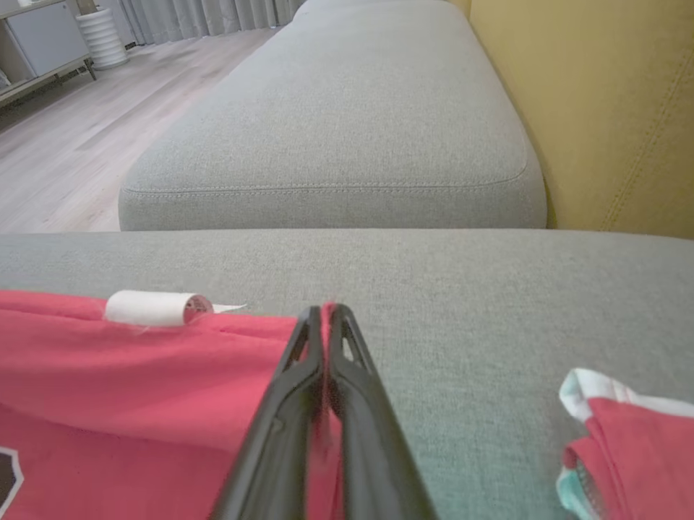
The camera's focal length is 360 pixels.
camera range gap the yellow backrest located at (x=654, y=109) over the spot at pixel (x=632, y=274) - 66 mm
camera range gap the spot at pixel (x=523, y=304) over the garment located at (x=76, y=375) - 61 mm
camera range gap the spot at pixel (x=187, y=33) over the spot at pixel (x=55, y=111) - 1129 mm
